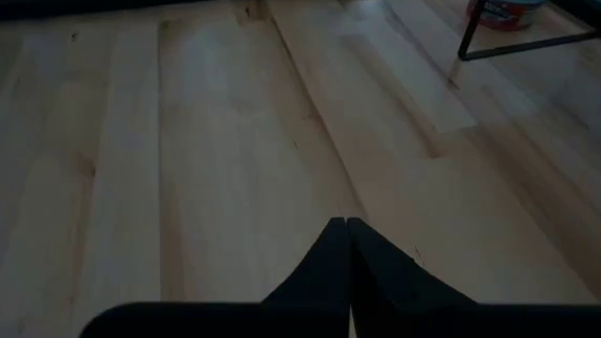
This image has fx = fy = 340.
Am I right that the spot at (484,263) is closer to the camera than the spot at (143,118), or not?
yes

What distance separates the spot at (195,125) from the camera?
~11.6 in

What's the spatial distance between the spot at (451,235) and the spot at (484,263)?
~1.0 in

